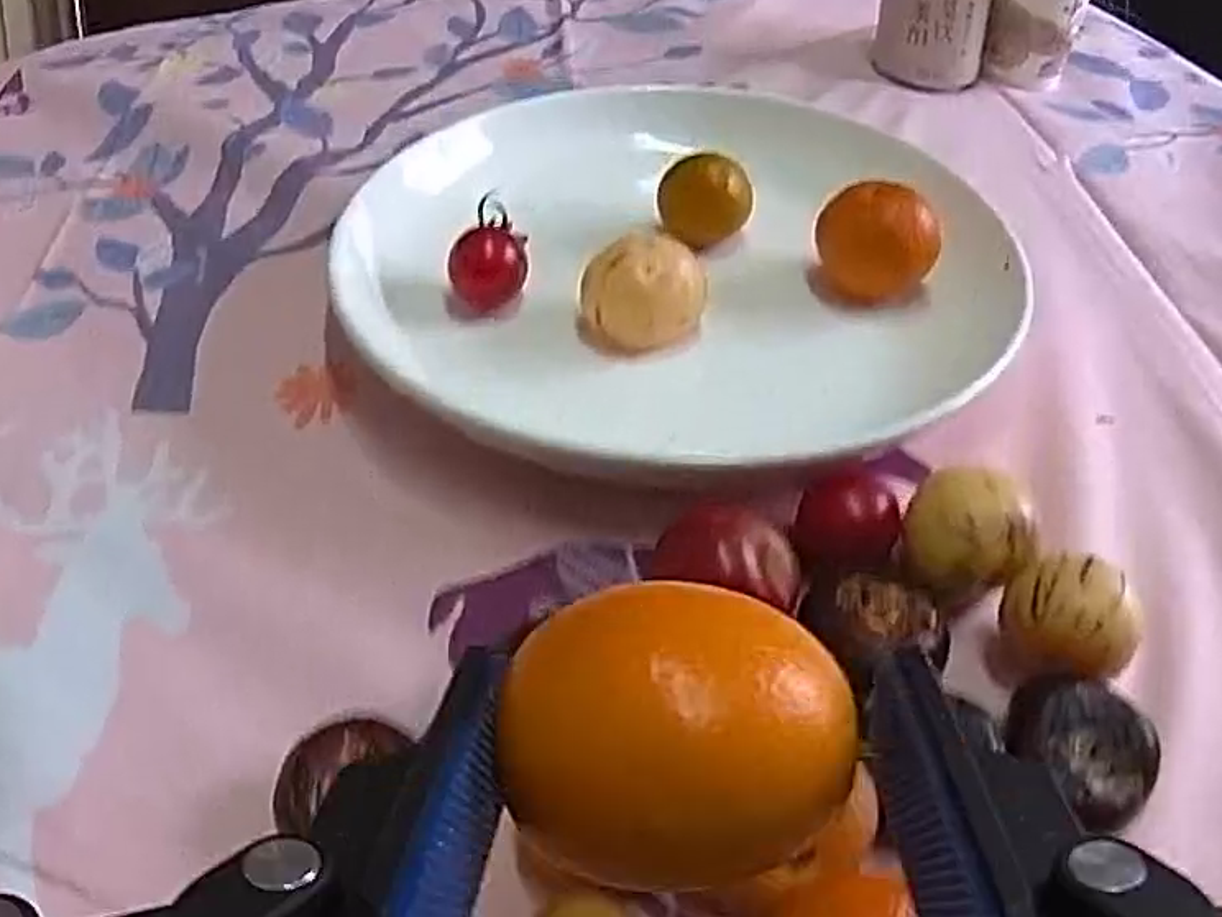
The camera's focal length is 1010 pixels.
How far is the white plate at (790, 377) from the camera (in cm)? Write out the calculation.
Physical span: about 25.0 cm
Edges: (330, 285), (1030, 285)
Apparent span = 1030 - 330 = 700 px
Distance from the camera = focal length * physical span / apparent span = 1010 * 25.0 / 700 = 36.1 cm
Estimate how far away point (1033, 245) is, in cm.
43.8
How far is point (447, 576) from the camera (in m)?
0.285
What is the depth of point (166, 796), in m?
0.219
